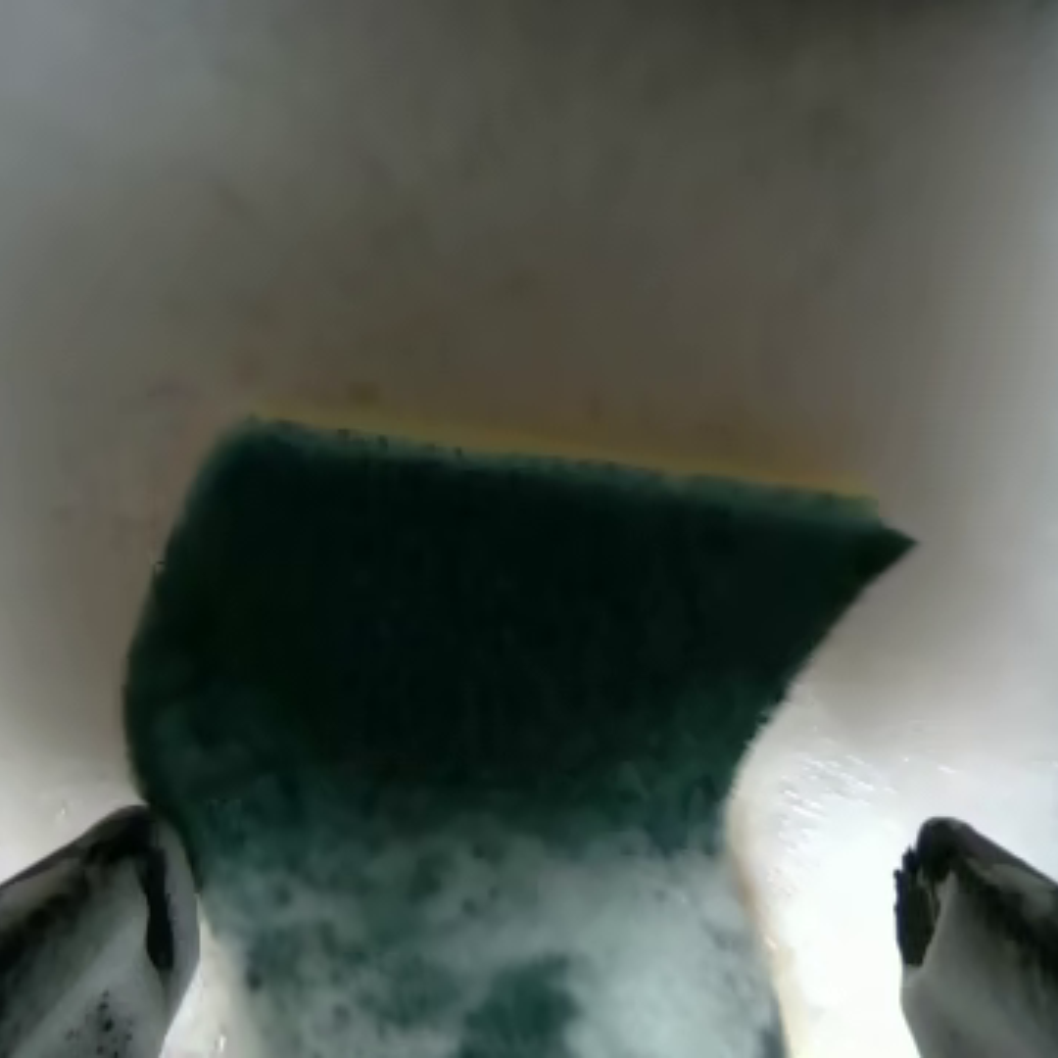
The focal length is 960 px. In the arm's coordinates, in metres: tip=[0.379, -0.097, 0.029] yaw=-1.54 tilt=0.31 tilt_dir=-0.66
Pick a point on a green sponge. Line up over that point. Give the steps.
Green sponge: at (471, 648)
Where the gripper would land: (527, 856)
Error right in the image ≈ -0.005 m
Error up in the image ≈ 0.022 m
Image right, in the arm's axes = (cos(yaw), sin(yaw)) = (cos(-1.54), sin(-1.54)) = (0.031, -1.000)
Image up, in the arm's axes = (-sin(yaw), cos(yaw)) = (1.000, 0.031)
Move = error right × image right + error up × image up = -0.005 × (0.031, -1.000) + 0.022 × (1.000, 0.031) = (0.022, 0.006) m
Target = tip + move = (0.379, -0.097) + (0.022, 0.006) = (0.401, -0.091) m
Distance to move = √(0.022² + 0.006²) = 0.023 m
Lined up before the move (within 0.02 m)? 0.023 ≥ 0.02, so no
